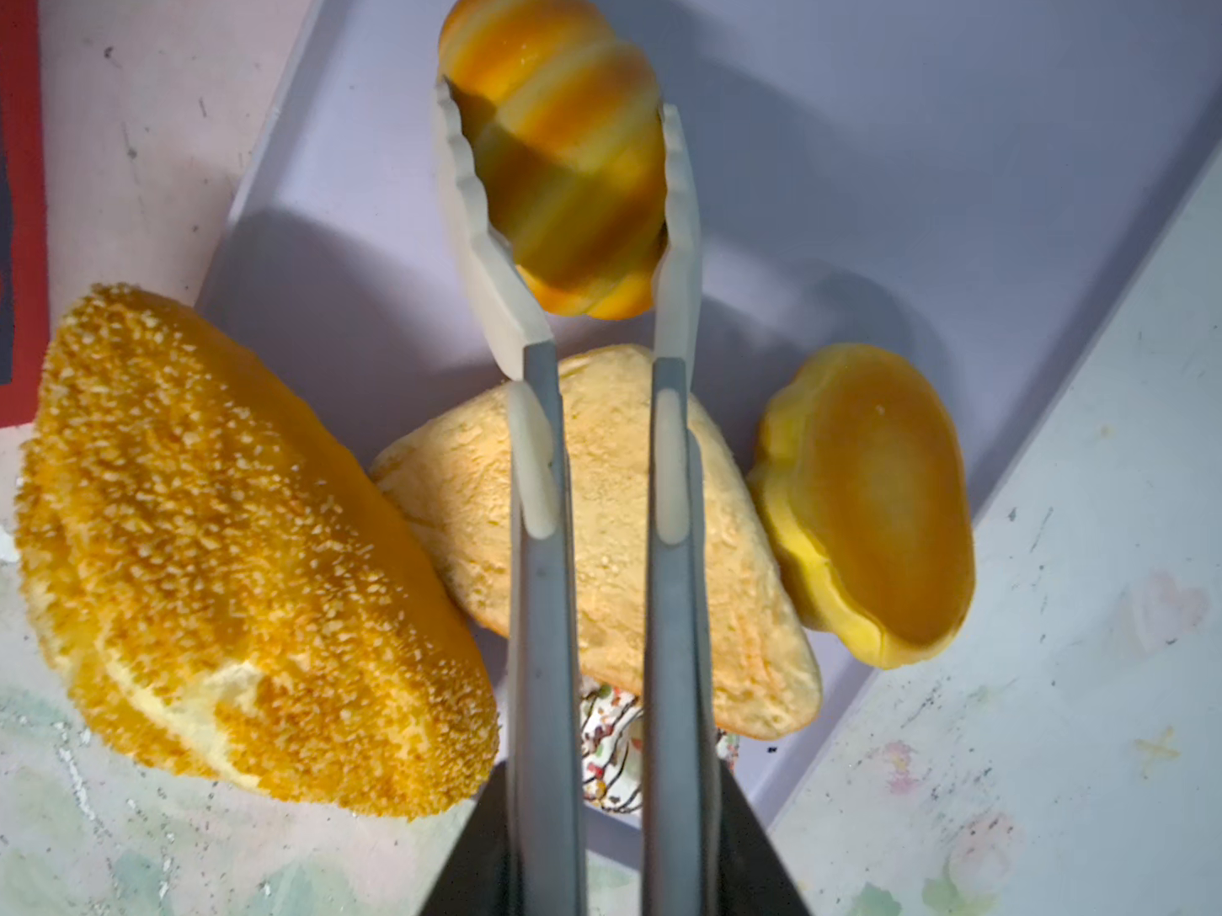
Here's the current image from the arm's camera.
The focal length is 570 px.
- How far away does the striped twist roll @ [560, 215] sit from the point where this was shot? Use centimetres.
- 13.8 centimetres
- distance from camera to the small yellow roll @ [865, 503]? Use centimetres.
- 16.8 centimetres
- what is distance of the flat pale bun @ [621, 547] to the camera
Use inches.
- 6.5 inches
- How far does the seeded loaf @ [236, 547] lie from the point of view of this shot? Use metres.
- 0.137 metres
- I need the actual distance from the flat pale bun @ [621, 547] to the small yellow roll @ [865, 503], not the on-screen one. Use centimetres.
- 7.3 centimetres
